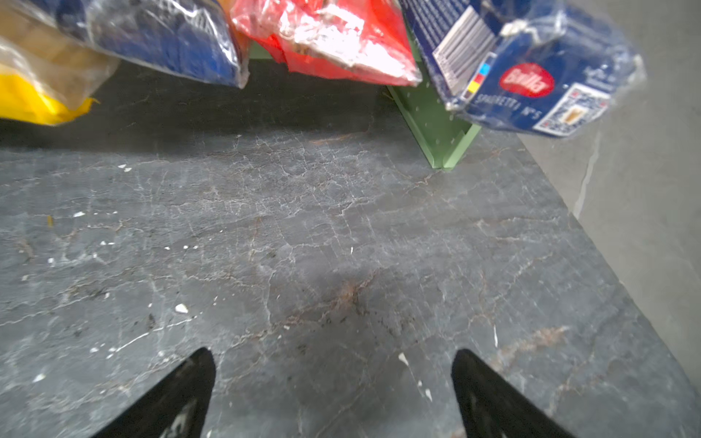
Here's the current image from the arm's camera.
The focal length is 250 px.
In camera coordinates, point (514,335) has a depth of 19 centimetres.
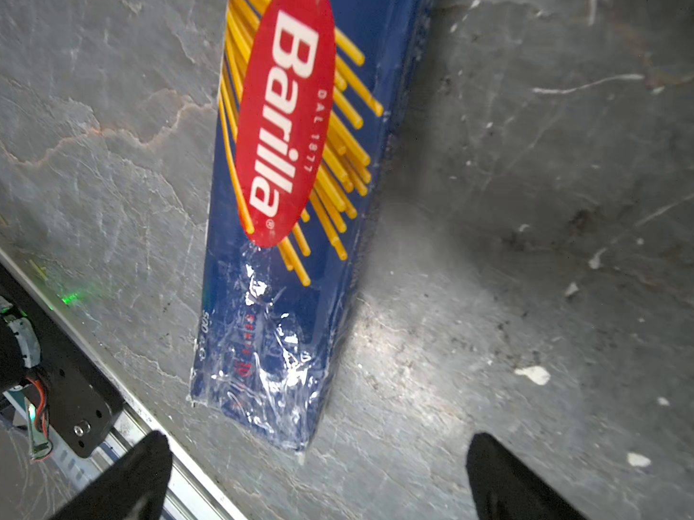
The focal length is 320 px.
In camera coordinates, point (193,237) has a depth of 18 centimetres.
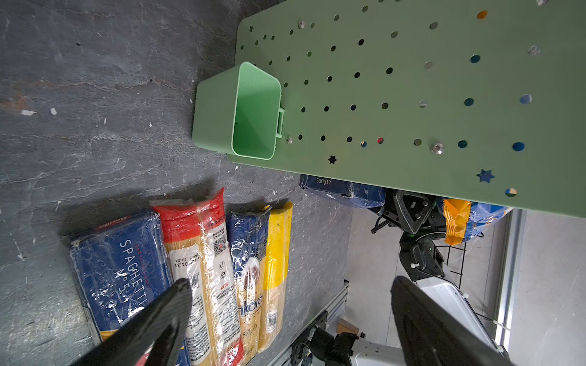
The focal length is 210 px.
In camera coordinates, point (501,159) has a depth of 14 centimetres.
